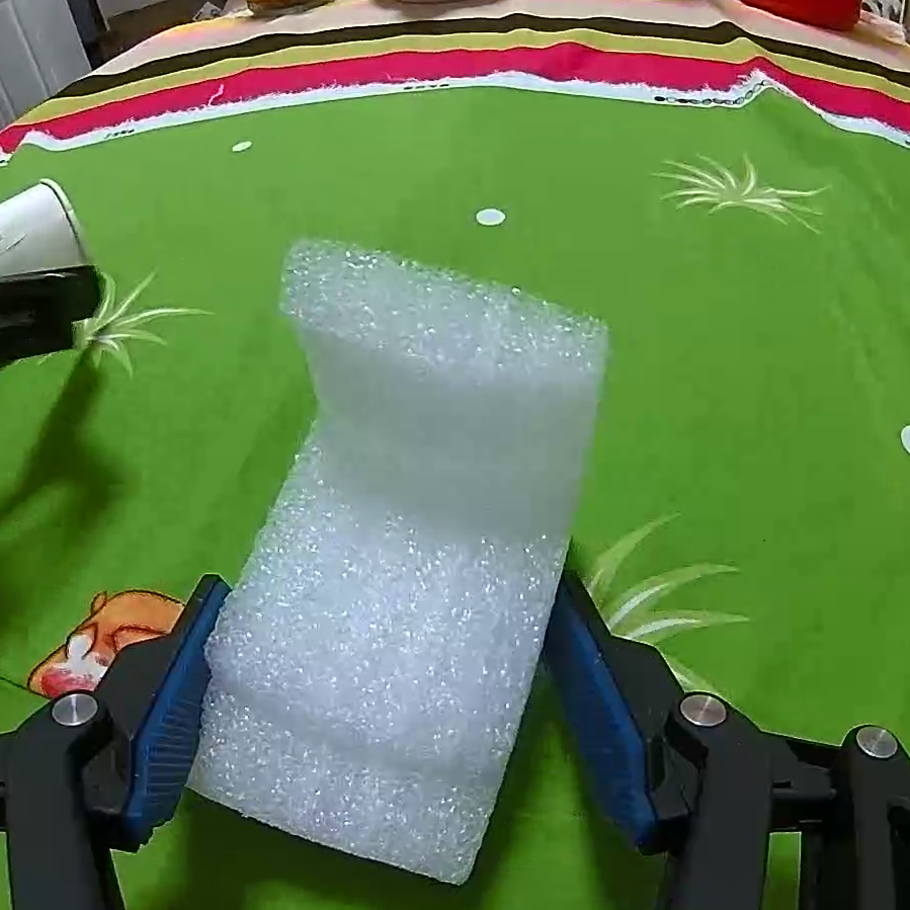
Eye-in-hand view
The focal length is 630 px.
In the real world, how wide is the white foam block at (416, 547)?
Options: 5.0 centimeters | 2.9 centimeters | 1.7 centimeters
5.0 centimeters
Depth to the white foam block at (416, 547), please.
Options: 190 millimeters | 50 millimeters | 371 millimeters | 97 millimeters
97 millimeters
